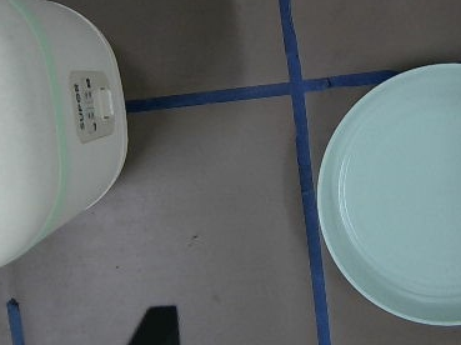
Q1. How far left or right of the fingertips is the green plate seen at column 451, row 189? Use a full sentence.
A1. The left-right offset of the green plate seen at column 451, row 189 with respect to the end effector is 0.099 meters to the right.

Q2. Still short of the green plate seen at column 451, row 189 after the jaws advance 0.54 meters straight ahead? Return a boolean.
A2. false

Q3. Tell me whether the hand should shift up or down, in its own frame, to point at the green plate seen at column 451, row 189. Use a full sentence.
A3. In the gripper's own frame, the vertical direction toward the green plate seen at column 451, row 189 is down.

